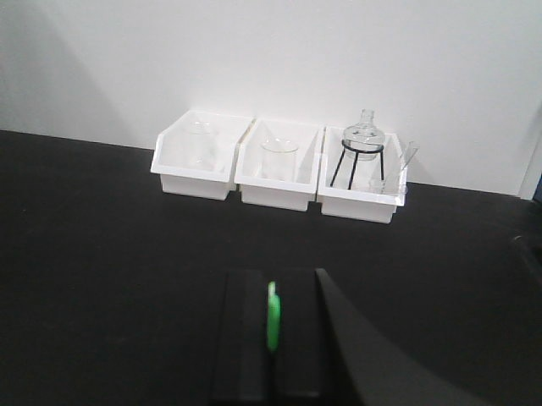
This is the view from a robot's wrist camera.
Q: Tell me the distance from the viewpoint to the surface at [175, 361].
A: 482 millimeters
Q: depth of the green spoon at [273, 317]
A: 95 millimeters
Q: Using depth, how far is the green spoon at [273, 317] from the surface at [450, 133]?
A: 923 millimeters
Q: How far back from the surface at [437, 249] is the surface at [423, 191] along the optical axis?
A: 203 millimeters
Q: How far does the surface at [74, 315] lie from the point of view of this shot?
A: 535 millimeters
